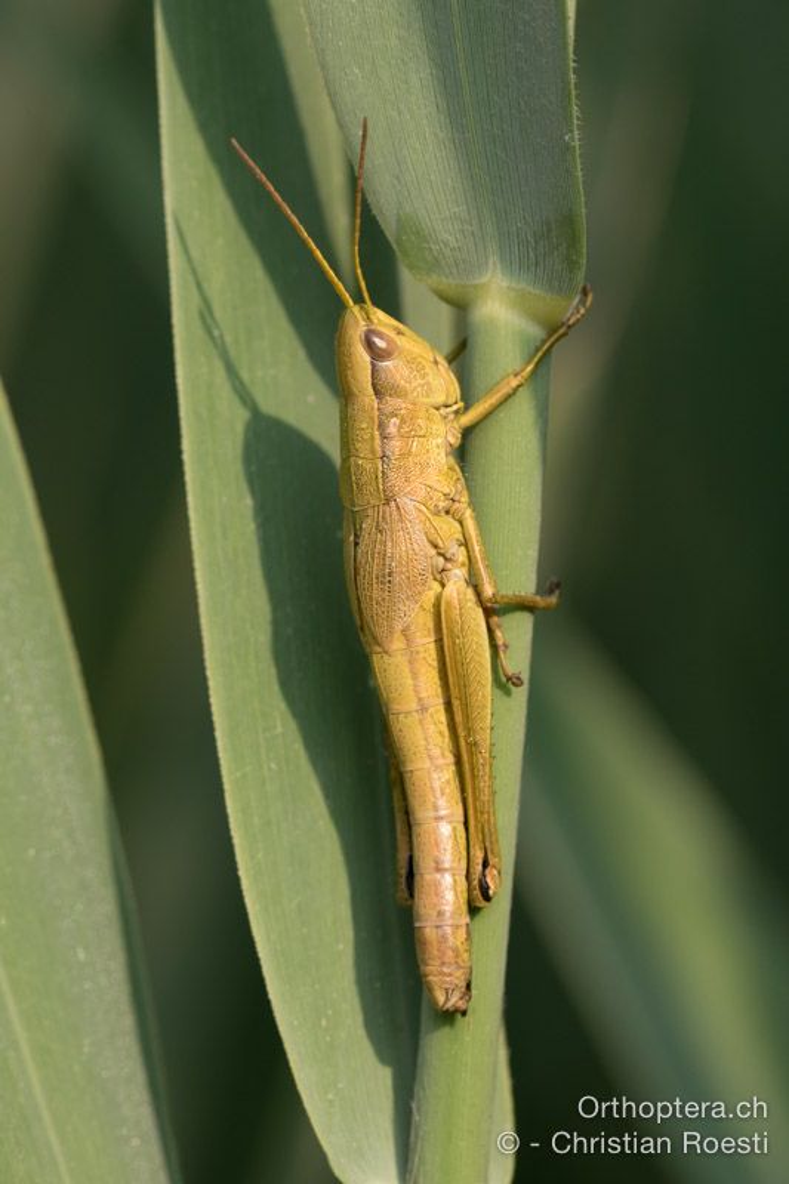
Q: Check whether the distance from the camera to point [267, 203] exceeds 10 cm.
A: No
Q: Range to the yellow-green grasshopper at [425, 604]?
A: 6.3 cm
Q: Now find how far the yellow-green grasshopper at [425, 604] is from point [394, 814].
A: 0.7 cm
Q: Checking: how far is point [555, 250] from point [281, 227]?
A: 1.2 cm
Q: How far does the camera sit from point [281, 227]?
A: 6.0 cm
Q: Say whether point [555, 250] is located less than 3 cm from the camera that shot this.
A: No
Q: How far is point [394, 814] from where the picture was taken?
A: 6.1 cm
